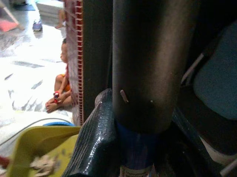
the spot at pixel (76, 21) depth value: 51.7 cm
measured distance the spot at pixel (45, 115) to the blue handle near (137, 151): 115.5 cm
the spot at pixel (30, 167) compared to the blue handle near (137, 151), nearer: The blue handle near (137, 151)
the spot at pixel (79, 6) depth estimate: 48.1 cm
